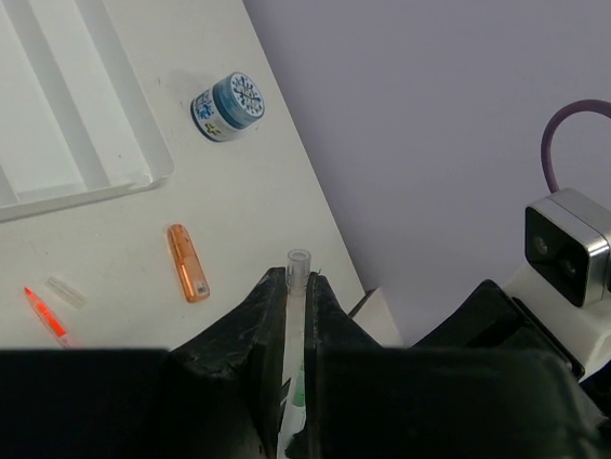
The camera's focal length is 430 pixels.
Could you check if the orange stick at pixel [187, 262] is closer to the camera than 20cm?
No.
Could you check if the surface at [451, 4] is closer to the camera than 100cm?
Yes.
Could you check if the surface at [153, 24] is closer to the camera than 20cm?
No.
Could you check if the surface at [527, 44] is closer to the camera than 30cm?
No.
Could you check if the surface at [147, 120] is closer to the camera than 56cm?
Yes.
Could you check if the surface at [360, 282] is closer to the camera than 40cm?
No.
